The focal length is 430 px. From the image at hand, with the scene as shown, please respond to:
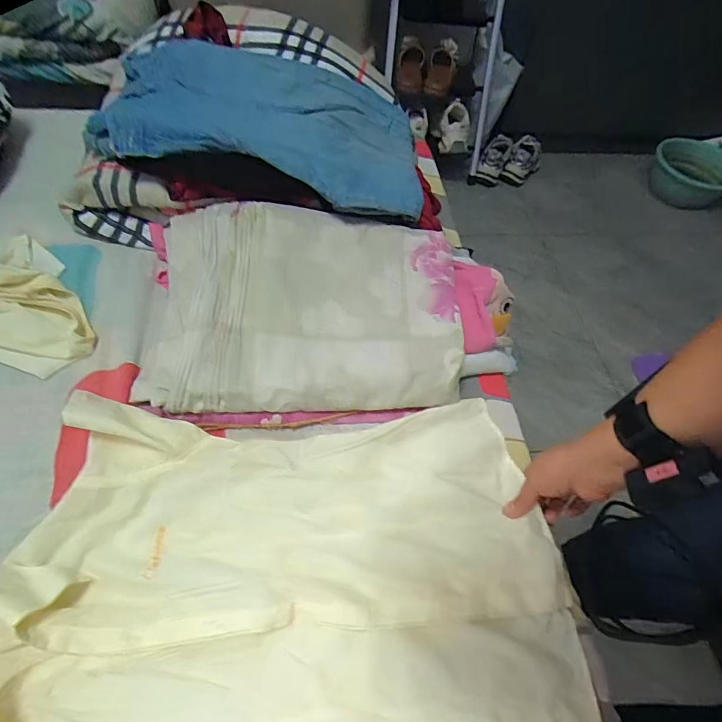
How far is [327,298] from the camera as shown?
574 mm

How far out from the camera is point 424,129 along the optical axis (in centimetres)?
157.9

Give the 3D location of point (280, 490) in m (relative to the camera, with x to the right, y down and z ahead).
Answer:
(-0.091, 0.147, 0.489)

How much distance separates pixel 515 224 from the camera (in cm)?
167.5

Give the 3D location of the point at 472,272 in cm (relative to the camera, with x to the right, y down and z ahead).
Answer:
(16.4, -12.9, 63.3)

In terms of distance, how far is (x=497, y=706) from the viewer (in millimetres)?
398

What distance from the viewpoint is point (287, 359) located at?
1.750 ft

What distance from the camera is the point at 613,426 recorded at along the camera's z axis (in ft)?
1.387

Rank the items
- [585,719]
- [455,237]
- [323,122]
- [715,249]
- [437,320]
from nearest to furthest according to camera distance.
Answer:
[585,719] → [437,320] → [323,122] → [455,237] → [715,249]

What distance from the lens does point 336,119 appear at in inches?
26.00

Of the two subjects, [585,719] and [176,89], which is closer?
[585,719]

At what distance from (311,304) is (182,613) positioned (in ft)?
1.209

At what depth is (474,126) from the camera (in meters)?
1.680

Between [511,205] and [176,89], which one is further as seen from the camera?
[511,205]

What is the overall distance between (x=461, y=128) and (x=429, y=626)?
5.569 ft

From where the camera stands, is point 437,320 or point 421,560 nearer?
point 421,560

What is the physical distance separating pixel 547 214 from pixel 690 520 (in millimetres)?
1506

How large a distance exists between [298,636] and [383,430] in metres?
0.232

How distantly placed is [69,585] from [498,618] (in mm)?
423

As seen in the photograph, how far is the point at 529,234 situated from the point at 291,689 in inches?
64.64

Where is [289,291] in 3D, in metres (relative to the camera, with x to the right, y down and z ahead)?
(-0.094, -0.090, 0.565)

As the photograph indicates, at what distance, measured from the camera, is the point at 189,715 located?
1.264 feet

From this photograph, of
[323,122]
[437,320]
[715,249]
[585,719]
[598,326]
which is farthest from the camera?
[715,249]
